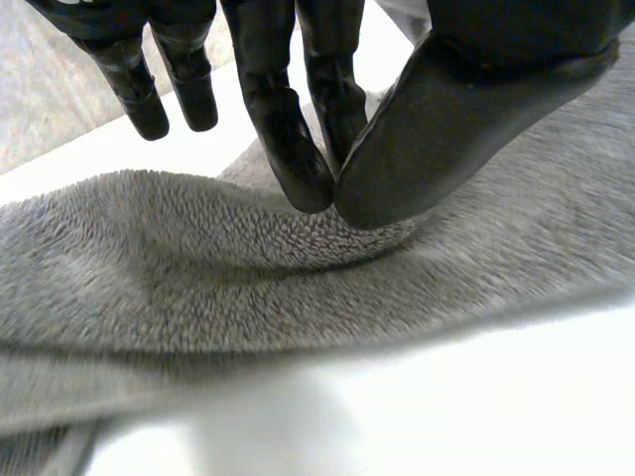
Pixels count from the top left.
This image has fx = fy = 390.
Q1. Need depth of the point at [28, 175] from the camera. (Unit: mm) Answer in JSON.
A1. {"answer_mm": 487}

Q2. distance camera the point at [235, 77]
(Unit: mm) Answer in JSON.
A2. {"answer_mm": 603}

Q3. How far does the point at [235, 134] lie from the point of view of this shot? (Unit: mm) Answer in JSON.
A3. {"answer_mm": 432}

